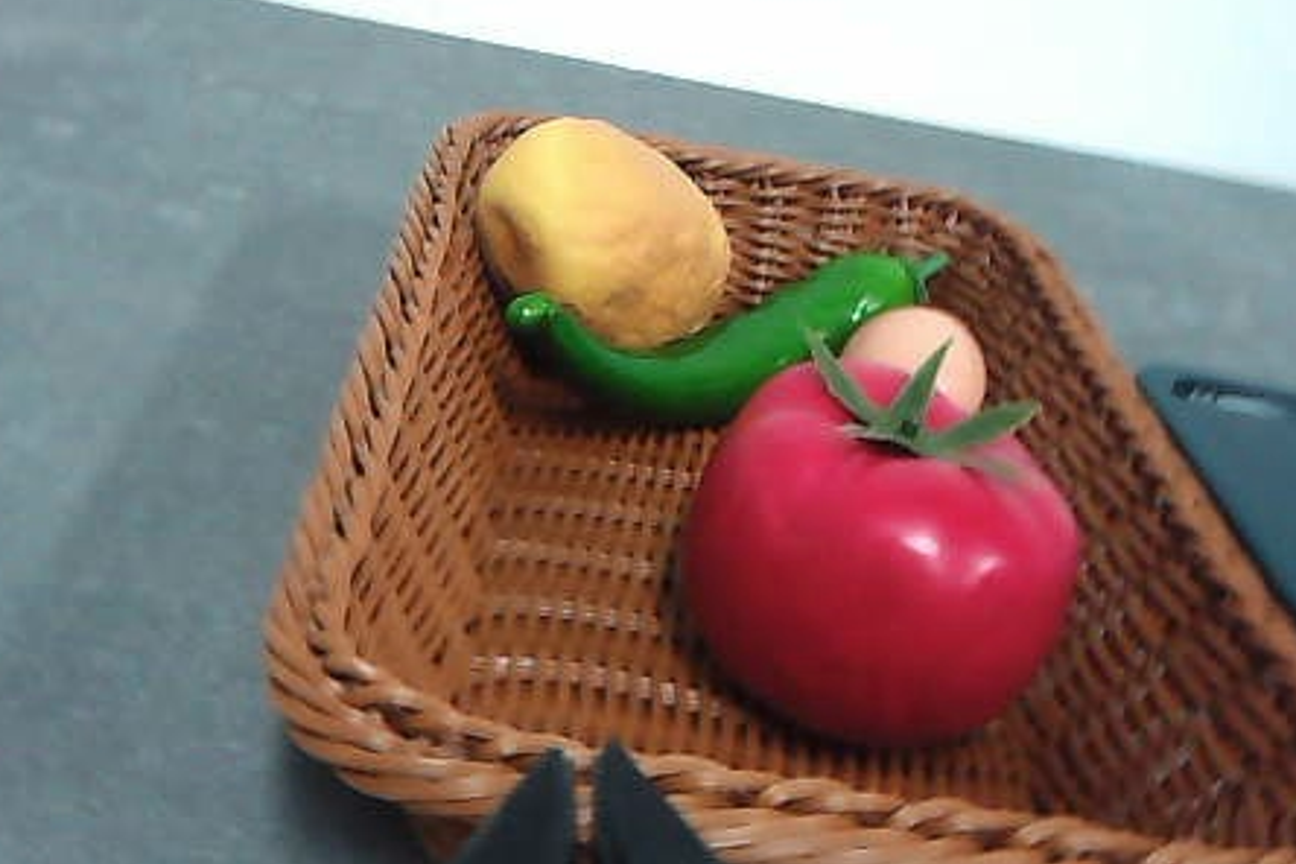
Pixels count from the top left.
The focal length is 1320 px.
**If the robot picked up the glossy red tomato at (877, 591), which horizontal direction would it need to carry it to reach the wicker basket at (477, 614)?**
left

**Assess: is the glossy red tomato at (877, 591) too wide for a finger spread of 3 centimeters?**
yes

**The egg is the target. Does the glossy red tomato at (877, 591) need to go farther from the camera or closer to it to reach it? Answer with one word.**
farther

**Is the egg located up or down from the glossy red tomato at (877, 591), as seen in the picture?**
up

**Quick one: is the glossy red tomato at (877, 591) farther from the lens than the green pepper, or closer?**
closer

